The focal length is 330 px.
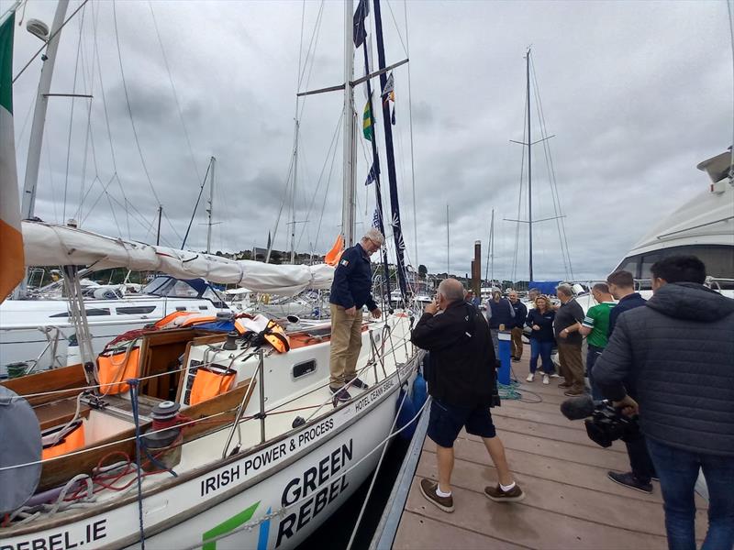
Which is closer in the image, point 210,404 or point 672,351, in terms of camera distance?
point 672,351

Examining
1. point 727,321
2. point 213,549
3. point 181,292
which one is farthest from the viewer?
point 181,292

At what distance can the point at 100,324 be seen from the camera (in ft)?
25.3

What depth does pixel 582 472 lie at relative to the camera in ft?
9.17

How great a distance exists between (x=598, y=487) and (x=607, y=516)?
36 centimetres

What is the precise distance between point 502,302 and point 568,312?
1.90 meters

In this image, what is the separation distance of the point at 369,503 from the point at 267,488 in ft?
7.61

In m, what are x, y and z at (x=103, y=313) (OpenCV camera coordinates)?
(-6.63, 0.96, 8.27)

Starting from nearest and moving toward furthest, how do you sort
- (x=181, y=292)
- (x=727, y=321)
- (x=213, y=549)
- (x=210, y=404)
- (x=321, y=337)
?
1. (x=727, y=321)
2. (x=213, y=549)
3. (x=210, y=404)
4. (x=321, y=337)
5. (x=181, y=292)

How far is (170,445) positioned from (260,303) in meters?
5.25

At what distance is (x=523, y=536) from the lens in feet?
6.93

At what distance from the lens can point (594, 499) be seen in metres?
2.45

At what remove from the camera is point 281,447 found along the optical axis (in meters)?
2.52

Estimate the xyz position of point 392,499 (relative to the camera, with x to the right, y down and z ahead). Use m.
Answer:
(0.19, 1.65, 2.42)

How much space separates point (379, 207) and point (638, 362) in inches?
226

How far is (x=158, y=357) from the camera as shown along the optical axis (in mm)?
3479

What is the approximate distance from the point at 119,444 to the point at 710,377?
3336 mm

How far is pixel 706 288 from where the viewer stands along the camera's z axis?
1.60 meters

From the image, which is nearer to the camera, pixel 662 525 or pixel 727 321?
pixel 727 321

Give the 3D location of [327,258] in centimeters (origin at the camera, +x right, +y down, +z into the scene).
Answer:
(-70, -28, 580)

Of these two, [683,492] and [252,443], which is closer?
[683,492]

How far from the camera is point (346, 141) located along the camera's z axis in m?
5.84

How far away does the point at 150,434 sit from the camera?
2.06 metres
